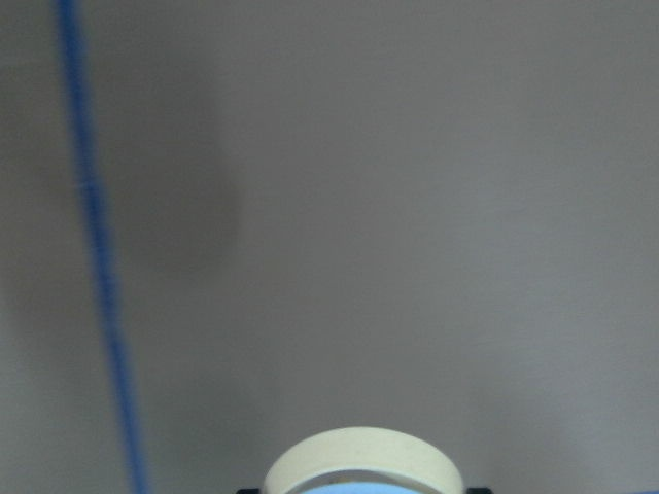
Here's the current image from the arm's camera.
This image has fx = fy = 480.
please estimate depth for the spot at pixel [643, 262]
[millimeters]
295 millimetres
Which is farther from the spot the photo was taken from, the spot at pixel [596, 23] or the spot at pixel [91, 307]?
the spot at pixel [91, 307]
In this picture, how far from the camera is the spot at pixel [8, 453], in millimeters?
306 millimetres
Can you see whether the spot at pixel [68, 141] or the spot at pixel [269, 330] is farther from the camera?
the spot at pixel [269, 330]
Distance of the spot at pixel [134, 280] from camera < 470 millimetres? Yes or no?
yes
